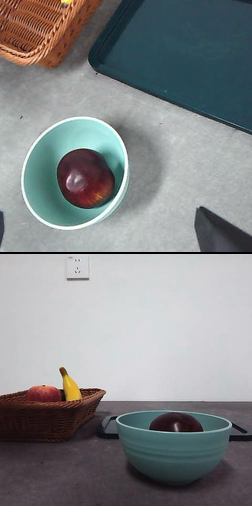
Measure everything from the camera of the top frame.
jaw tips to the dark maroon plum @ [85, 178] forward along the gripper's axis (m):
0.184
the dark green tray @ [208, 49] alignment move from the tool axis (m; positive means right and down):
[0.129, -0.034]
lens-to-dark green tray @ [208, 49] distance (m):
0.384
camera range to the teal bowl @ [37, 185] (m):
0.356
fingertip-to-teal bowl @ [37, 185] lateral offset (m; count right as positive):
-0.069
